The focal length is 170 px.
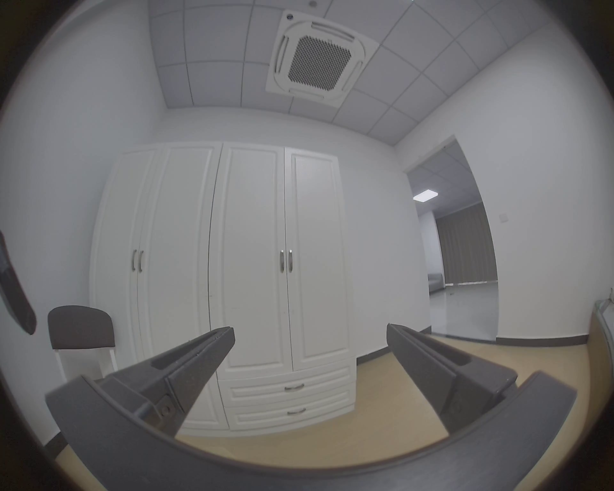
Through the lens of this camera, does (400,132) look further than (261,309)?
Yes

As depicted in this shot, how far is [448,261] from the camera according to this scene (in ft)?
16.760

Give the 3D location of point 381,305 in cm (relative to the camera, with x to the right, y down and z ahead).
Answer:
(81.6, 64.7, 166.3)

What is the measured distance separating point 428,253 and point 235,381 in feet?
22.247

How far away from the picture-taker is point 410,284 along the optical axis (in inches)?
73.80

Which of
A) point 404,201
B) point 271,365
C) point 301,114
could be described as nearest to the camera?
point 271,365

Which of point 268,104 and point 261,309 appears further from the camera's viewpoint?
point 268,104

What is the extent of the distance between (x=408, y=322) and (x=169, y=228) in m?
2.464

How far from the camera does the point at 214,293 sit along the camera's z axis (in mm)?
724

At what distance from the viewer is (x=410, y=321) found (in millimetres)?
1777

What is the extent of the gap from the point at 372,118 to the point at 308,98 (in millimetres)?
942

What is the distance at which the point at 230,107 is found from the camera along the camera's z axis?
5.077 ft

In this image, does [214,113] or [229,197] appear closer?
[229,197]

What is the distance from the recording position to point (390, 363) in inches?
53.30

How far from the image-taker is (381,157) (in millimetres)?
2179

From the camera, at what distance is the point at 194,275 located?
0.708 meters

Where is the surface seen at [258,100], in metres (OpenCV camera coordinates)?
(-0.580, -1.731, 1.545)

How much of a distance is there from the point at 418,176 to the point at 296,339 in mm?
4153

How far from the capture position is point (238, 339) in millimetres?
690

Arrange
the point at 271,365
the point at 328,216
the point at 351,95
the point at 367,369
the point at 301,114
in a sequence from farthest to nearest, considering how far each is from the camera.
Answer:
the point at 301,114 → the point at 351,95 → the point at 367,369 → the point at 328,216 → the point at 271,365

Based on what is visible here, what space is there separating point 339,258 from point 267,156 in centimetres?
77.5

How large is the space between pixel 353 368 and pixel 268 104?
2.705 m

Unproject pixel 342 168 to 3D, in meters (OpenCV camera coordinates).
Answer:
(0.426, -0.920, 1.851)
